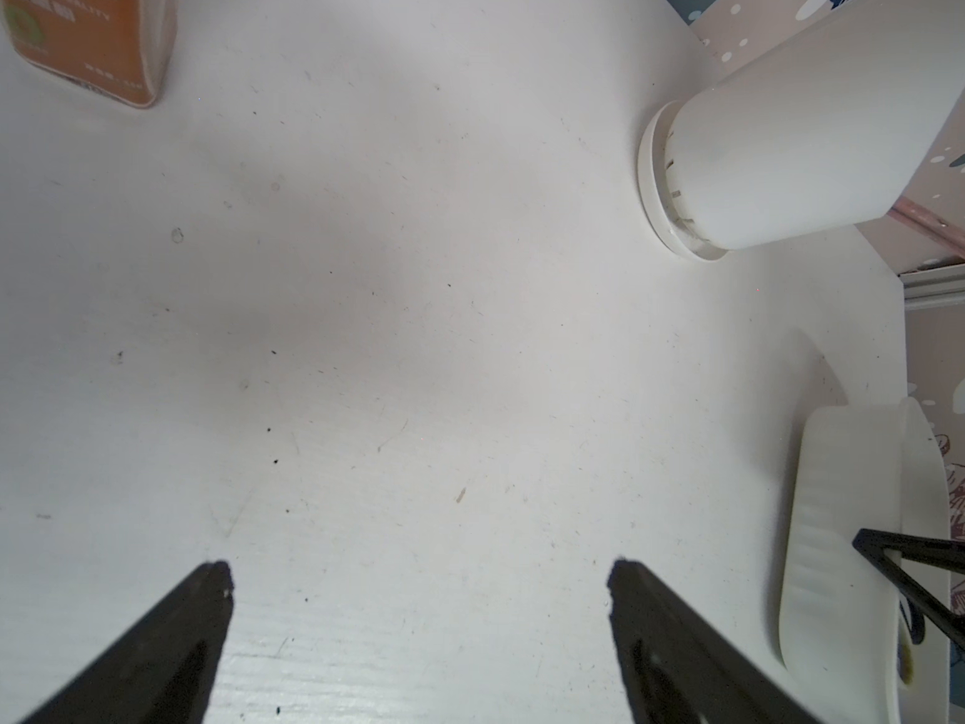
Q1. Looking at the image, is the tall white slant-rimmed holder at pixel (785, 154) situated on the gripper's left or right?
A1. right

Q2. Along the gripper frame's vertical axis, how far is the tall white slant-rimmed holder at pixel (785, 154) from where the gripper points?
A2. 68mm up

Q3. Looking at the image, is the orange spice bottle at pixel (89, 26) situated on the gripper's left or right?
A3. left

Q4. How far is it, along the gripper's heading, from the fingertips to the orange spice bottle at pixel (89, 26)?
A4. approx. 90mm

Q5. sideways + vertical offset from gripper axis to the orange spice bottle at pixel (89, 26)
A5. 100mm left and 110mm up

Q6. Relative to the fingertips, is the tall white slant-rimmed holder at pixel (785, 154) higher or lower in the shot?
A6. higher

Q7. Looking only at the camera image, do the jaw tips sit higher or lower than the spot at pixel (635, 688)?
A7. higher

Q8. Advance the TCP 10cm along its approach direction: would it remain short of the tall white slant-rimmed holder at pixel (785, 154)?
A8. yes

